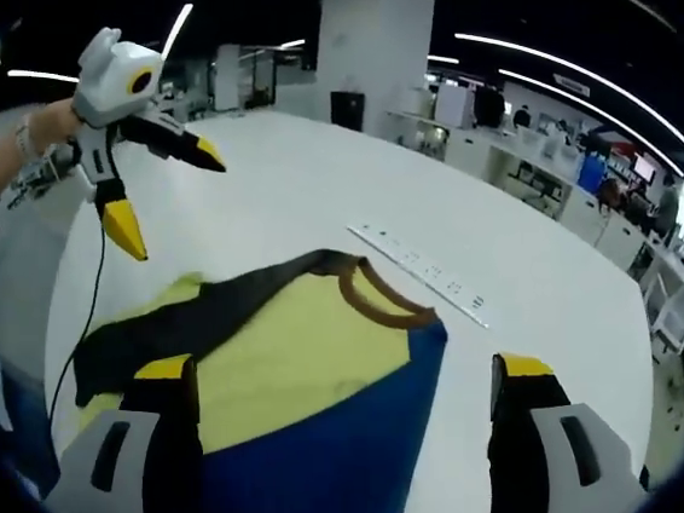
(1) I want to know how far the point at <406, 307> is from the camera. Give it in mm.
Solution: Looks like 313 millimeters.
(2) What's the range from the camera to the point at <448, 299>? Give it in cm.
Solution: 33.5 centimeters, roughly.
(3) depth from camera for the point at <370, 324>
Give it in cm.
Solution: That's 28.8 centimeters.
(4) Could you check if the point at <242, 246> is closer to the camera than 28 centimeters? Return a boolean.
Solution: false
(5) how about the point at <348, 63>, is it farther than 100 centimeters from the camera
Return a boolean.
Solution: true
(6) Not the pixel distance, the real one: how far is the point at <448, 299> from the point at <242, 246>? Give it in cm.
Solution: Best guess: 32.4 centimeters.
